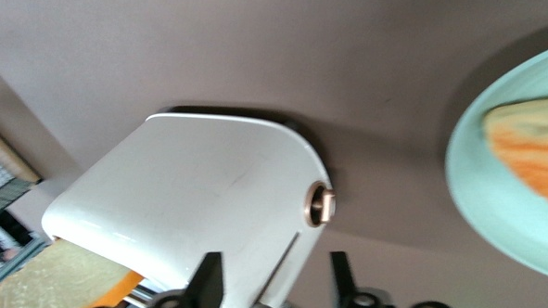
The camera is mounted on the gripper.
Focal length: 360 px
(1) Sideways, where's the cream-white rounded two-slot toaster at x=195, y=186 compared to the fingertips? Reply in plain English.
Solution: The off-center distance of the cream-white rounded two-slot toaster at x=195, y=186 from the gripper centerline is 7.1 cm left.
(2) how far is the cream-white rounded two-slot toaster at x=195, y=186 in front of gripper along the direction its pointing
Reply in plain English.
Solution: The forward distance from the fingertips along the approach axis to the cream-white rounded two-slot toaster at x=195, y=186 is 11.5 cm.
